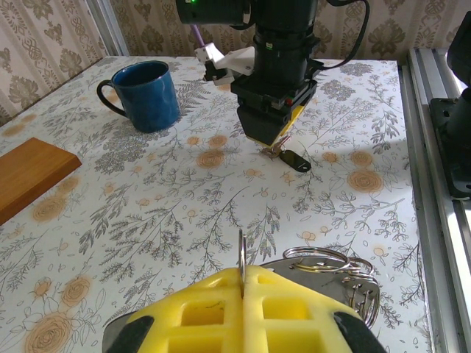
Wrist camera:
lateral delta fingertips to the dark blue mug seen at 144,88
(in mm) left 137
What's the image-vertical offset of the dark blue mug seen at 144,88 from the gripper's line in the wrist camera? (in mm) up 7
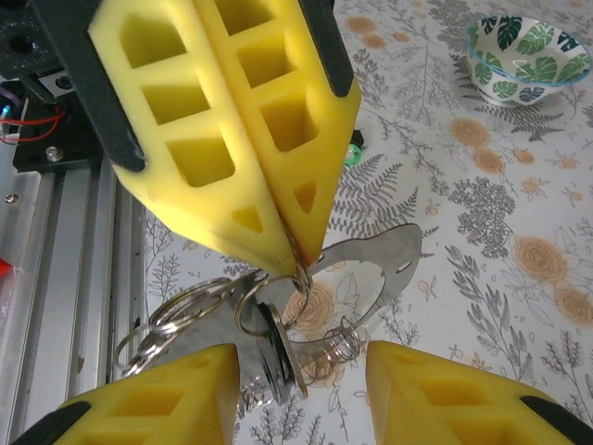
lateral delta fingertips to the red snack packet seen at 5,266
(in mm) left 209
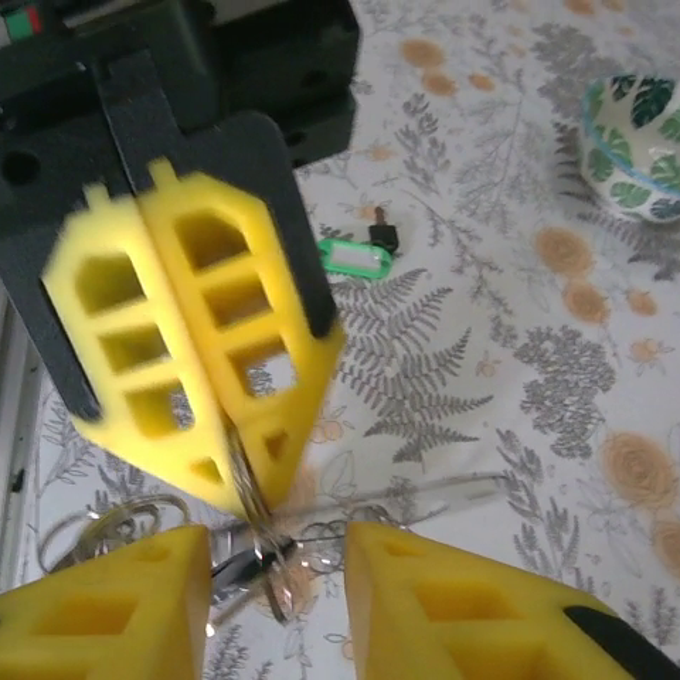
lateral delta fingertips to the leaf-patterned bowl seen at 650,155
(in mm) right 280
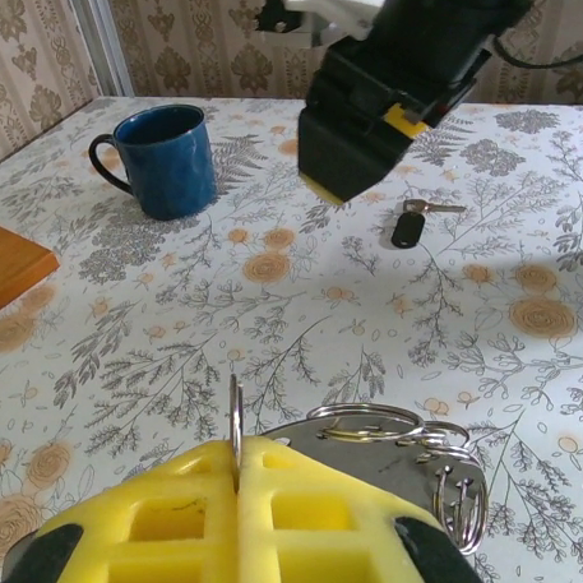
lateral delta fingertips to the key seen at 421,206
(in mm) right 170
